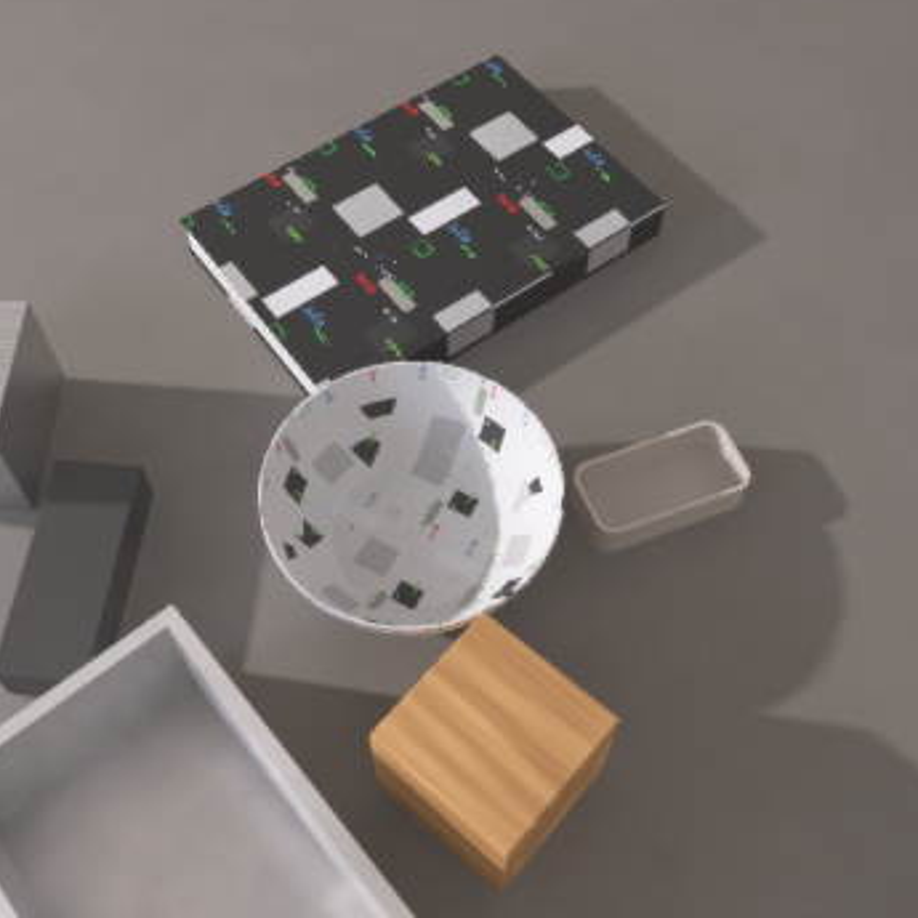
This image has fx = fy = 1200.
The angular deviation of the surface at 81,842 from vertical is 90 degrees.
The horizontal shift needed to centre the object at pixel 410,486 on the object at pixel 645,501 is 4.5 inches.
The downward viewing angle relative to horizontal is 59 degrees.
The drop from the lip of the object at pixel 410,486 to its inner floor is 1.7 inches.
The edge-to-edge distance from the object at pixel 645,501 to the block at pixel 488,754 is 3.1 inches.
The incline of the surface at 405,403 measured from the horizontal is 60 degrees.
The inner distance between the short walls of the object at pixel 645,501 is 2.8 inches.
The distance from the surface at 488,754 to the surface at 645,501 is 6.6 inches.
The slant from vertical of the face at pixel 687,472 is 90 degrees.
